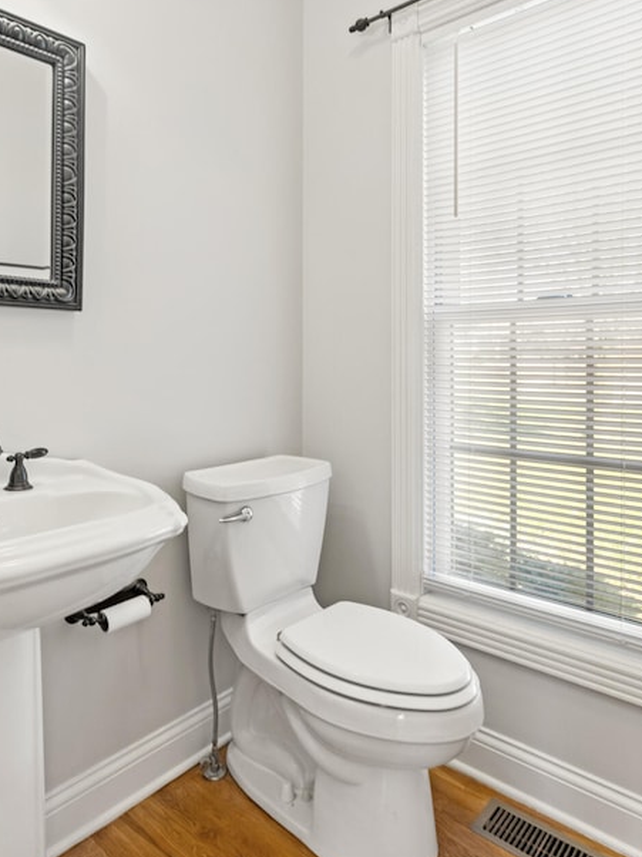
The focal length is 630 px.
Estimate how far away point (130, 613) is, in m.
1.341
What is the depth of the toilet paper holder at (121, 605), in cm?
139.9
